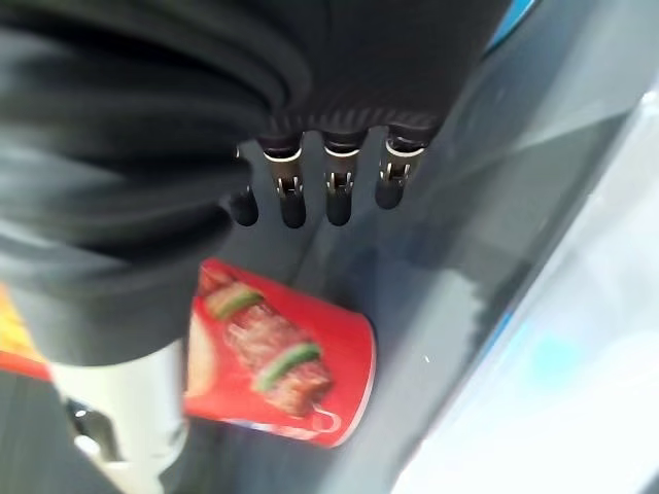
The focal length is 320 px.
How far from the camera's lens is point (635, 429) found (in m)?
0.064

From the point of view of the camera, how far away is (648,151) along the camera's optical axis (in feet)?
0.260

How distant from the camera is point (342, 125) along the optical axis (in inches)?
3.25

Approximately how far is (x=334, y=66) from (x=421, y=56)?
17mm

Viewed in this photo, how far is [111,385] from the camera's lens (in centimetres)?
5.9

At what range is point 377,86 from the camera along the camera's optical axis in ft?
0.228

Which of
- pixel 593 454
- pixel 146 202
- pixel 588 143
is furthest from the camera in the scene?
pixel 588 143

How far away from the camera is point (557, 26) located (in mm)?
127

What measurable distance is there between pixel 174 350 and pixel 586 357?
0.092 m

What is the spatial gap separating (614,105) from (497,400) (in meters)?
0.090

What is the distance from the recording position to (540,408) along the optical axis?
0.081m

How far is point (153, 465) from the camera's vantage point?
73mm

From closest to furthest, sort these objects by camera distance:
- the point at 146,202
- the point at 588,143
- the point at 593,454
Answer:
the point at 146,202
the point at 593,454
the point at 588,143

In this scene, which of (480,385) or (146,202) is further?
(480,385)

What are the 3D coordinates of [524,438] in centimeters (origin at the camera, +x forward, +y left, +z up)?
(8.2, -5.3, -4.4)

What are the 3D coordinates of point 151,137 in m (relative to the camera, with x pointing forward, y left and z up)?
(0.043, 0.021, 0.017)

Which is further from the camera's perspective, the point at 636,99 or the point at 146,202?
the point at 636,99

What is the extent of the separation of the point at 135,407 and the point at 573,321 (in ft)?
0.333

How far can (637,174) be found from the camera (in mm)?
80

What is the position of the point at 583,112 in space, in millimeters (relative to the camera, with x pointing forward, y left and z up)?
(101, -84, 47)

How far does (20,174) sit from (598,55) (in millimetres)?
153
